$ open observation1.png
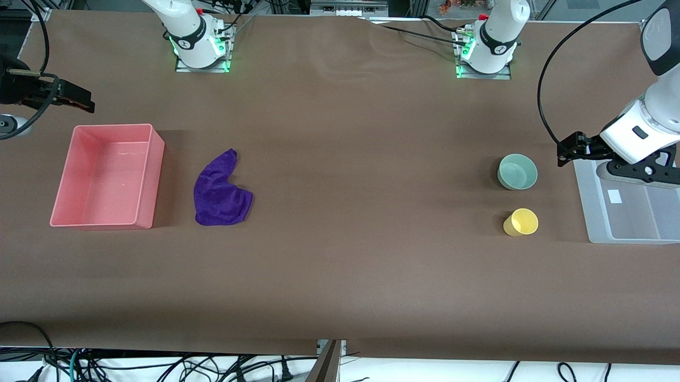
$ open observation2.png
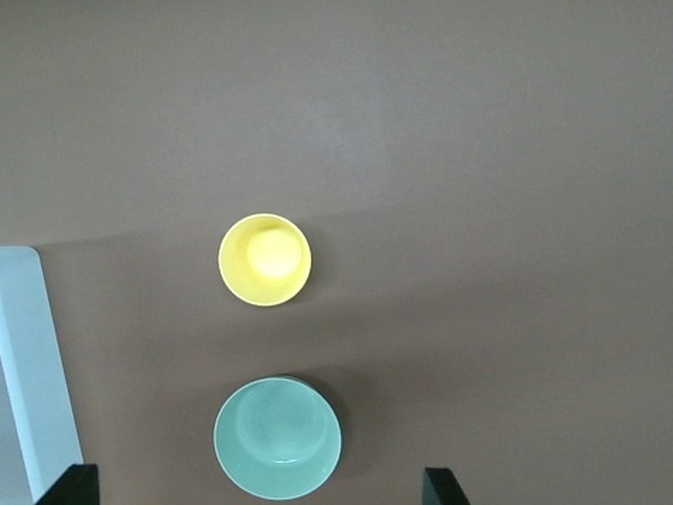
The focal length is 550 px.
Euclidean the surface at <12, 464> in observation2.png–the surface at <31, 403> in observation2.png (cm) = 14.4
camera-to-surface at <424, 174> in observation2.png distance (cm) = 53.0
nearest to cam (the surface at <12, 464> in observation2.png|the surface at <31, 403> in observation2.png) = surface at <31, 403> in observation2.png
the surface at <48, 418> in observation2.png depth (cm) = 48.9
